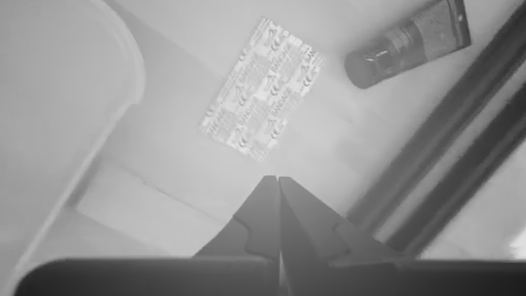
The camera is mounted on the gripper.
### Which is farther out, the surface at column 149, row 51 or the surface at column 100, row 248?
The surface at column 100, row 248.

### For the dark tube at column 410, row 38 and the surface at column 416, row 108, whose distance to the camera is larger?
The surface at column 416, row 108.

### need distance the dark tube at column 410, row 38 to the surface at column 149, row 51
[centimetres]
17.4 centimetres.

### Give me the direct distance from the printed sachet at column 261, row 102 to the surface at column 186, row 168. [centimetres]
7.3 centimetres.

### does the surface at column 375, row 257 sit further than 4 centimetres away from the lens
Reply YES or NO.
YES.

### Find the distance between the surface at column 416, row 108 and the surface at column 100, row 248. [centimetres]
27.1 centimetres.

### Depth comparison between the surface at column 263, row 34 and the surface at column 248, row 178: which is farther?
The surface at column 248, row 178.

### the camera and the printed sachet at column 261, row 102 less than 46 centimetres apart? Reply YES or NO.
YES.

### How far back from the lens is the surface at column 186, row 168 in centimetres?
23.9 centimetres.

